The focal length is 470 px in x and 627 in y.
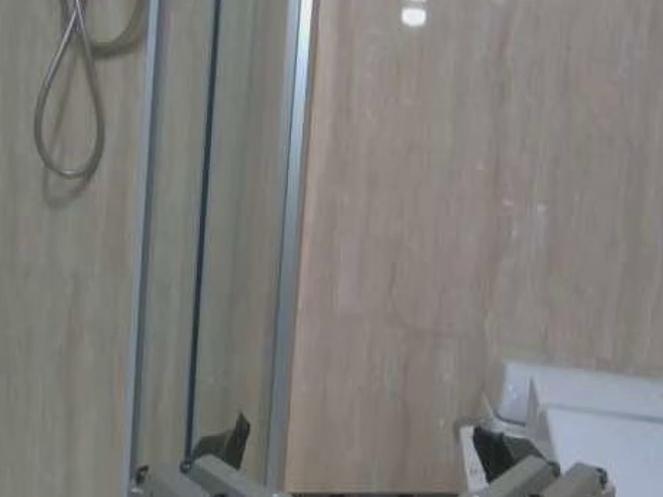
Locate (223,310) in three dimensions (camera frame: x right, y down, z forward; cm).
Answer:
(-14.4, 6.3, 62.6)

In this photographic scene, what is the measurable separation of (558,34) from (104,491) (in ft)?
3.61

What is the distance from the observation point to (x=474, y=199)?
0.86 metres

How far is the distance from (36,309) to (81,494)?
303 mm

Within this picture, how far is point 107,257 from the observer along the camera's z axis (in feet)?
3.19

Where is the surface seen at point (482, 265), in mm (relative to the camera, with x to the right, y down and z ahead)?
(272, 24, 849)

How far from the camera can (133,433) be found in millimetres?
430

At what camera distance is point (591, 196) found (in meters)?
0.84

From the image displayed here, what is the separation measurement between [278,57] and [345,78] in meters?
0.14

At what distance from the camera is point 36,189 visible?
1.00 metres

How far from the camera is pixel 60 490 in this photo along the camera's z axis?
963 mm

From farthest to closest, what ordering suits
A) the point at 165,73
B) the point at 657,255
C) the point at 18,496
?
the point at 18,496 → the point at 657,255 → the point at 165,73

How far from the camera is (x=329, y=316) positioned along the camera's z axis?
0.88 meters

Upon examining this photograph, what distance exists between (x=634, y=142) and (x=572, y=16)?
0.20 meters

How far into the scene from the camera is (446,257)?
0.86m

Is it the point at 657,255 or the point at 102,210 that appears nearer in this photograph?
the point at 657,255

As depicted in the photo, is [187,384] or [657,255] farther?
[657,255]

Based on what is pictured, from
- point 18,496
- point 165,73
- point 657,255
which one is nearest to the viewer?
point 165,73

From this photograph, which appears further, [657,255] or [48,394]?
[48,394]

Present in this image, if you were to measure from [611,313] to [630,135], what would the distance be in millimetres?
240

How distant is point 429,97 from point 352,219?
0.22m

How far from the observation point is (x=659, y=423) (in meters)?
0.53

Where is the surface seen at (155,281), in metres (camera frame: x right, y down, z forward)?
(-0.162, 0.023, 0.434)
